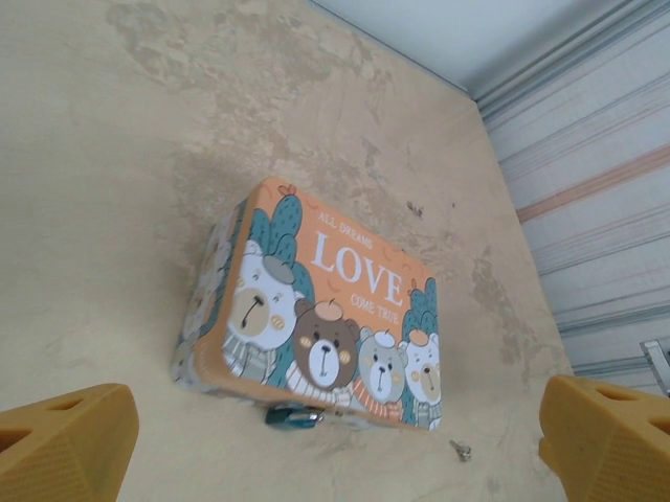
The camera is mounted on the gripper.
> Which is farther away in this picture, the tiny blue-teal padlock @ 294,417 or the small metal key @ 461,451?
The small metal key
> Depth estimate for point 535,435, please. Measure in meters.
0.50 meters
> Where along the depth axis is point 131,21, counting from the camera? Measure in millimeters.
322 millimeters
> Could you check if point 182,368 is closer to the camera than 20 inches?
Yes
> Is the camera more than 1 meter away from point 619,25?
No
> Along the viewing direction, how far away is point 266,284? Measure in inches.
9 inches
